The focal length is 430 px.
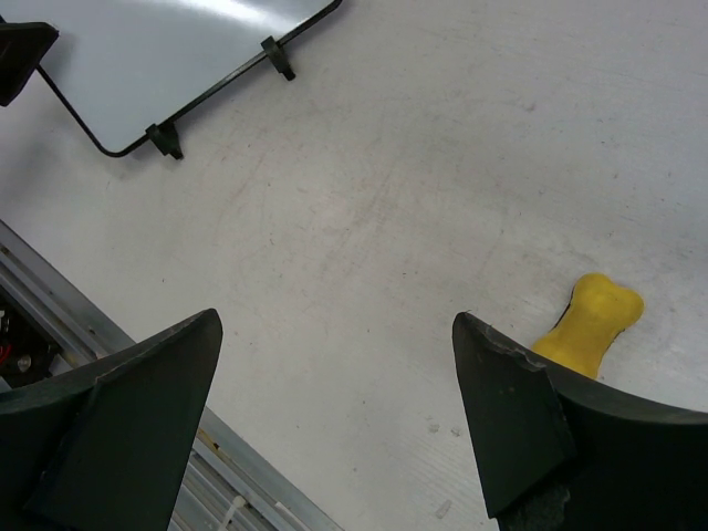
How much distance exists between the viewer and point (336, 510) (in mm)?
321

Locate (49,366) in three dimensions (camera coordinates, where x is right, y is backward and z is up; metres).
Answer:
(-0.339, -0.475, -0.105)

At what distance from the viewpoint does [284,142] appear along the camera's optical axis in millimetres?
411

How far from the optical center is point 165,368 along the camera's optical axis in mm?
106

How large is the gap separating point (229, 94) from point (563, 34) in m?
0.32

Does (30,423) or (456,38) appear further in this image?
(456,38)

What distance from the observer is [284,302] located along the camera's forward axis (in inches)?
14.74

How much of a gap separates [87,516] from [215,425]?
0.32 meters

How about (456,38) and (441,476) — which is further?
(456,38)

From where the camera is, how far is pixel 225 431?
37.3 cm

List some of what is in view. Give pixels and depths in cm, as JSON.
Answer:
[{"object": "yellow bone-shaped eraser", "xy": [591, 322], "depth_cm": 26.6}, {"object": "rail", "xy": [66, 322], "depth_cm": 48.4}]

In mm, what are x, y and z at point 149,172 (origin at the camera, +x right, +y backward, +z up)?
(-226, -475, 111)

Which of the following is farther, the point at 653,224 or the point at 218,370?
the point at 218,370

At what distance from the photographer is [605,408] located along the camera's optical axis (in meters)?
0.07

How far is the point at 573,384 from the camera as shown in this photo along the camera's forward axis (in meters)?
0.09

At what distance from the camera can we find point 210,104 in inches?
18.12

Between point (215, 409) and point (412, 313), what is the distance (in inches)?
7.69
